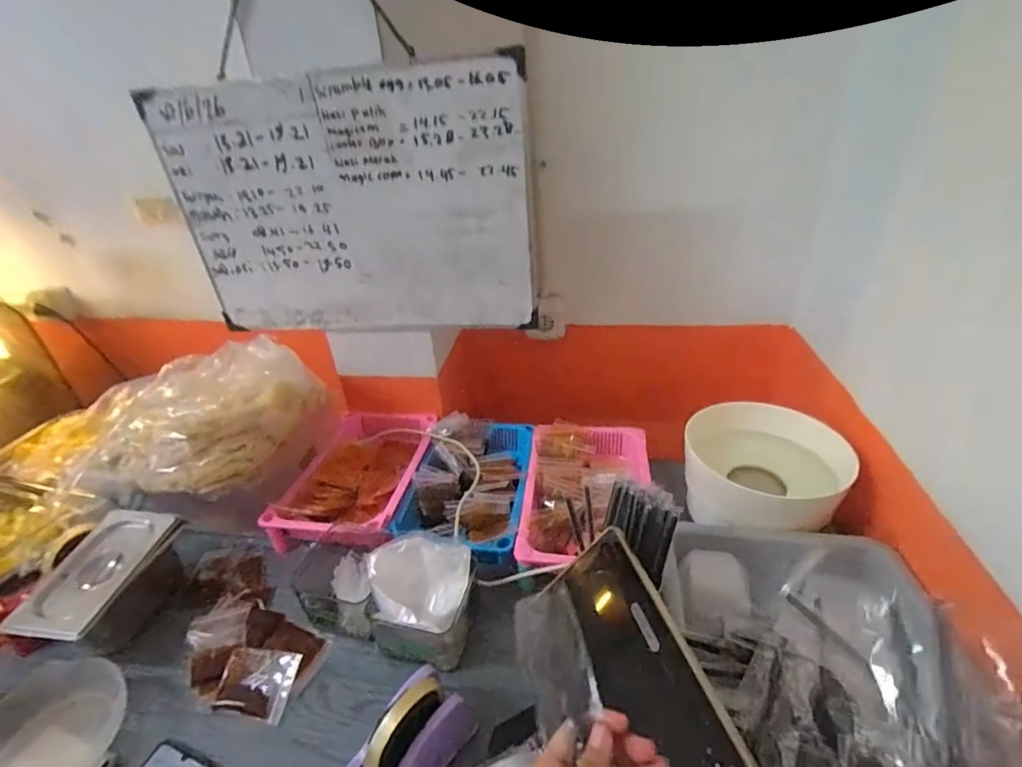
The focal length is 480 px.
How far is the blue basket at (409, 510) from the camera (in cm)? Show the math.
Edge pixels: (501, 423), (480, 566)
Actual span ≈ 24.2 cm
Apparent span = √((501 − 480)² + (566 − 423)²) = 145 px
Depth = focal length × actual span / apparent span = 480 × 24.2 / 145 = 80.1 cm
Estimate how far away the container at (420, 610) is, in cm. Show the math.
Edge pixels: (420, 531), (420, 662)
Actual span ≈ 16.6 cm
Apparent span = 662 − 531 = 131 px
Depth = focal length × actual span / apparent span = 480 × 16.6 / 131 = 60.8 cm
